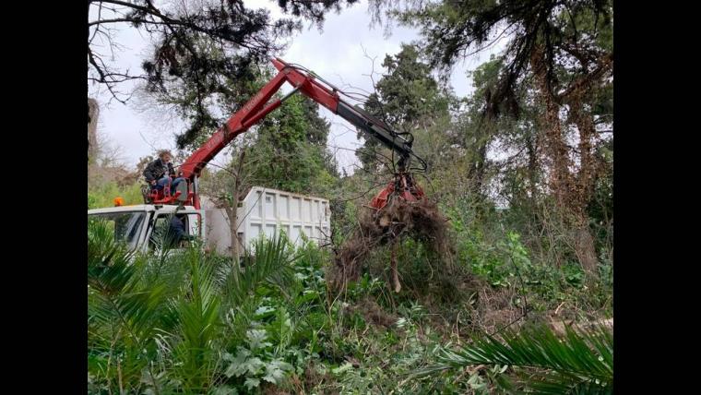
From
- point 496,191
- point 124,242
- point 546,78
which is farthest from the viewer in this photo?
point 496,191

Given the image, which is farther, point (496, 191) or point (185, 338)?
point (496, 191)

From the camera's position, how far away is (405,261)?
17.2 feet

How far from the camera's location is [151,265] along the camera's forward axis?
3.24 meters

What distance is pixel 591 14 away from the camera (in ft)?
12.2

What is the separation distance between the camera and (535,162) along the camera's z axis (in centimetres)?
1039

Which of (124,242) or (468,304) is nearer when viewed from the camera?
(124,242)

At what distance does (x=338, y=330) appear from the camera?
4.23 m

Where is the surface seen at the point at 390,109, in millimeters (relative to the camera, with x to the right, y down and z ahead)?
(970, -2129, 11445)

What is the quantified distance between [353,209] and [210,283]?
408 centimetres

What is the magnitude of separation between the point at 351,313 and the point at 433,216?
1.30m

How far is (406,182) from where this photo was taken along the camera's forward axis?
5285 mm

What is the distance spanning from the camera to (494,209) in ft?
31.4

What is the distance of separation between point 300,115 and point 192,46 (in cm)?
994

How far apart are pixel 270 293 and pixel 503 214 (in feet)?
20.1

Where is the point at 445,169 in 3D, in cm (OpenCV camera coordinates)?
(198, -58, 982)

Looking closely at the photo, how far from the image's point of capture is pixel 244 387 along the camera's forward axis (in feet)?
10.6

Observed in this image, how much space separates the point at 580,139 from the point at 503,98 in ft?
19.9

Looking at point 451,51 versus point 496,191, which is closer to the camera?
point 451,51

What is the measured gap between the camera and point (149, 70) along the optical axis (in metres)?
4.30

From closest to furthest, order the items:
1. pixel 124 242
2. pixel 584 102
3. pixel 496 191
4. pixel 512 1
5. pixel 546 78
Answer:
pixel 124 242 → pixel 512 1 → pixel 546 78 → pixel 584 102 → pixel 496 191

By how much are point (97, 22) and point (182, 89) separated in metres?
1.04

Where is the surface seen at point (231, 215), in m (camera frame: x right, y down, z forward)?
(-1.41, 0.21, 5.61)
